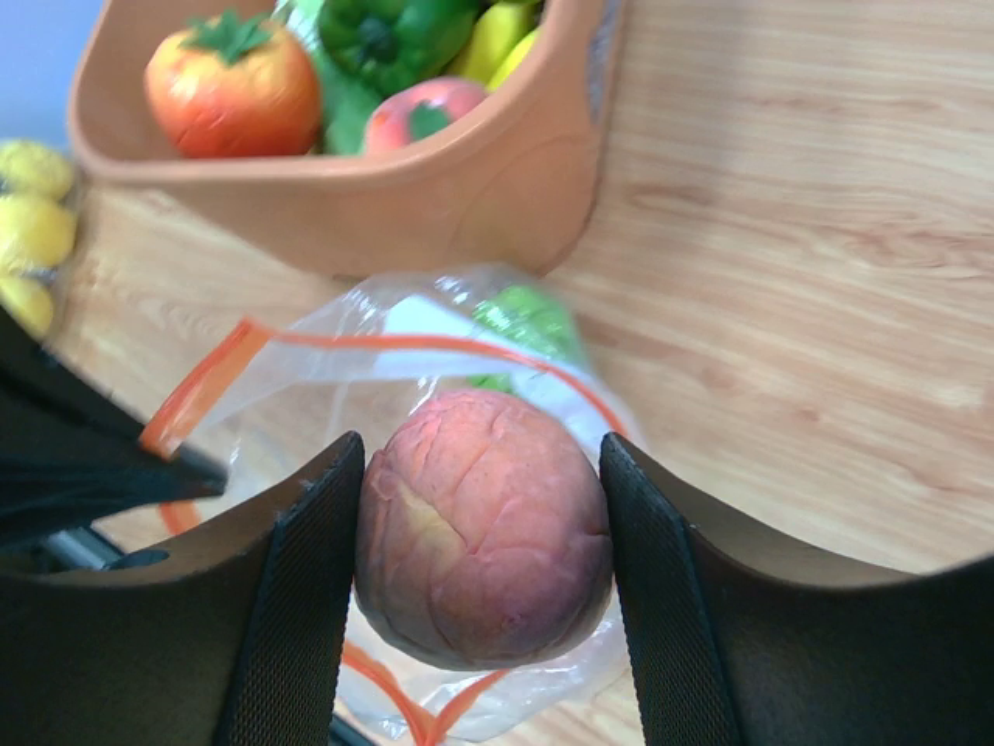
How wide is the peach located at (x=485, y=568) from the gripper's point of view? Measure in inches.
2.0
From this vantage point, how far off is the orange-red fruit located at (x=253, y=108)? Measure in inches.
10.8
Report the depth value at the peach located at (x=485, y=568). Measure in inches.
4.3
